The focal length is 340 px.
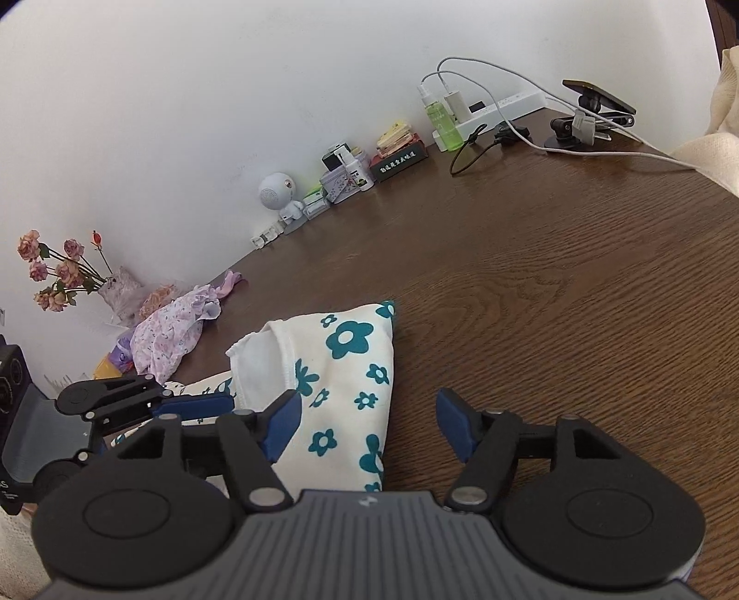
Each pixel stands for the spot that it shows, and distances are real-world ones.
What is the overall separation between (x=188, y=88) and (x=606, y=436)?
89.3 cm

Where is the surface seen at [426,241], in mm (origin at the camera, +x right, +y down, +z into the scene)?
(55, -71, 333)

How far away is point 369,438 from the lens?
0.519 feet

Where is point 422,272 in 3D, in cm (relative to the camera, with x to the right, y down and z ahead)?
(4.5, -3.5, 29.4)

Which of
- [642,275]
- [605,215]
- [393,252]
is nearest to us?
[642,275]

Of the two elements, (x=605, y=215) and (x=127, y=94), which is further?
(x=127, y=94)

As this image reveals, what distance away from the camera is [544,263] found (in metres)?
0.211

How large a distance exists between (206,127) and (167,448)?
2.687ft

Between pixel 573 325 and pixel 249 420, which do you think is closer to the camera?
pixel 249 420

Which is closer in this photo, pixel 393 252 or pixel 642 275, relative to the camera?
pixel 642 275

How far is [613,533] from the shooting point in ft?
0.121

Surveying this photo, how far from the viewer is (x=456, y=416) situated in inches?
3.94

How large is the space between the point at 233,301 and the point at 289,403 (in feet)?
1.714

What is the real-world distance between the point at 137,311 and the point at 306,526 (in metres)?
1.085

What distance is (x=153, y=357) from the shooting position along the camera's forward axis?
0.497 metres

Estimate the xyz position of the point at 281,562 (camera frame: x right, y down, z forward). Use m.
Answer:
(-0.013, 0.036, 0.039)

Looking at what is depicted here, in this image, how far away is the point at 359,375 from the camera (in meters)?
0.188

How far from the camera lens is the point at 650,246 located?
160mm

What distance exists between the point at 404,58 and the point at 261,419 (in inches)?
27.19

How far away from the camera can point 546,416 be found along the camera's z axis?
13.9 centimetres

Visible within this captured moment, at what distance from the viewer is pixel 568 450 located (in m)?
0.066

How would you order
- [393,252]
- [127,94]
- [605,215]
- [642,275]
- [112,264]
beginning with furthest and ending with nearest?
[112,264]
[127,94]
[393,252]
[605,215]
[642,275]

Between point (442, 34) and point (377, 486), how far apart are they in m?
0.717
